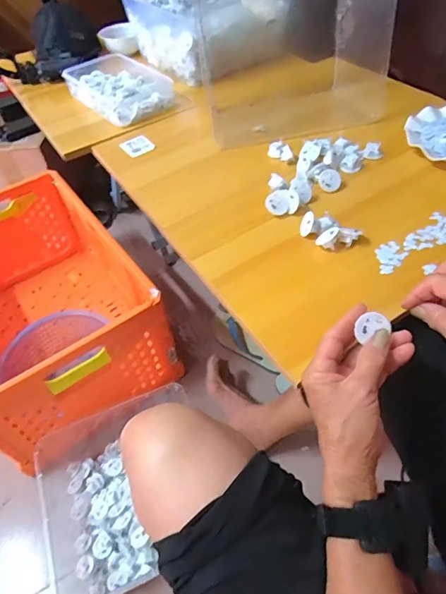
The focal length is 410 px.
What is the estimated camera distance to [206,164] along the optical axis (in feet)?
2.26

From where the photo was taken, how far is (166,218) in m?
0.60

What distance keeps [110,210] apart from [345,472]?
4.041 ft

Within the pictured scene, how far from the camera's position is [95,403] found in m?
0.84

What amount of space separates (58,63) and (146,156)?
0.42 m

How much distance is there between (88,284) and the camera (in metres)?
1.21

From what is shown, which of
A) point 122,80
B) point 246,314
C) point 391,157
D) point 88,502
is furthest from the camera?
point 122,80

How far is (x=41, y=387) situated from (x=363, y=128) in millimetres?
728

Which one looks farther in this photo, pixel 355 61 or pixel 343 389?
pixel 355 61

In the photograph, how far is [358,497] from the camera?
0.32 metres

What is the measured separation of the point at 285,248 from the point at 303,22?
608 millimetres

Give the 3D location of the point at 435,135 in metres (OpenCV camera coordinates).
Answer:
(0.347, -0.264, 0.660)

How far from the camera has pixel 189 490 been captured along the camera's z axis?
0.35 meters

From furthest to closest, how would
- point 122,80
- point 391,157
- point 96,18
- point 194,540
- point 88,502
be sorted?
point 96,18 > point 122,80 > point 88,502 > point 391,157 > point 194,540

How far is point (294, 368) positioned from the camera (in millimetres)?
422

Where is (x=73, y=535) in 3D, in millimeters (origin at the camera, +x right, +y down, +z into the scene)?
(-270, 433, 735)

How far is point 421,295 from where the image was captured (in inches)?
15.67

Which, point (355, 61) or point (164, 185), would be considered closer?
point (164, 185)

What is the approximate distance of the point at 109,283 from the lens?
1198mm

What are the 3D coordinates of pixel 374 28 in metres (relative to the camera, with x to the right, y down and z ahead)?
(0.308, -0.547, 0.825)

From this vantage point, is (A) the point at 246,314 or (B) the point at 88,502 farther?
(B) the point at 88,502

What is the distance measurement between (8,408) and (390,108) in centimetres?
86.3

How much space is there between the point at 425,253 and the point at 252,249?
0.22 m
